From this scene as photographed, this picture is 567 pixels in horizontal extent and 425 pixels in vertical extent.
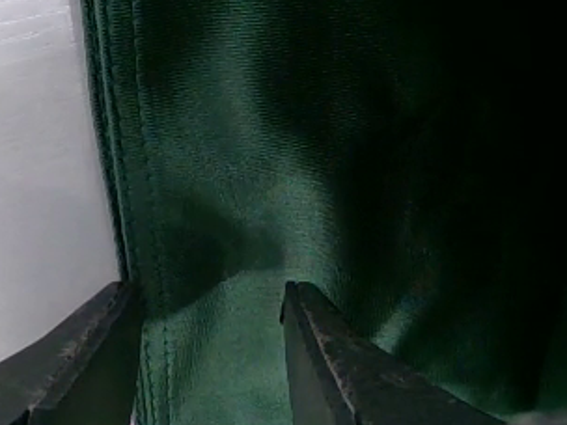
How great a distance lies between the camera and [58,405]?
83 millimetres

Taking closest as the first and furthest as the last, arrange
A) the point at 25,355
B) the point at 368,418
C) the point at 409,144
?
the point at 368,418
the point at 25,355
the point at 409,144

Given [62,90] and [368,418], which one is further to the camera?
[62,90]

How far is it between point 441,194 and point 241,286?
5.1cm

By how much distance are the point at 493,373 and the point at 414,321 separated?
3.4cm

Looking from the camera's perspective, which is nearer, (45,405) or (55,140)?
(45,405)

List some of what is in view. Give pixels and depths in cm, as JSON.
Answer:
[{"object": "napkin", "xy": [196, 371], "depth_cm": 16.6}]

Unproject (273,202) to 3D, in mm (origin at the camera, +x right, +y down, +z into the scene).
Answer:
(-2, -2, 153)

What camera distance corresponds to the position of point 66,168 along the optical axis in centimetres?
13.1

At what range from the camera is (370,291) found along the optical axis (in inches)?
6.95

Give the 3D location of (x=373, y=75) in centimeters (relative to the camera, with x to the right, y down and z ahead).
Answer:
(1.8, -2.8, 15.1)

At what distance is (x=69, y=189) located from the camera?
0.436 ft

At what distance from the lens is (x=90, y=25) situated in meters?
0.12

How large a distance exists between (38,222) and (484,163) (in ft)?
0.33

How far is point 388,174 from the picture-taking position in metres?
0.16

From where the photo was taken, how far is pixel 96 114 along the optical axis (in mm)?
129

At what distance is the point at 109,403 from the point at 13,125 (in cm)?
5.0

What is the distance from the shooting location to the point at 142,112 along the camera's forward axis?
0.431 feet
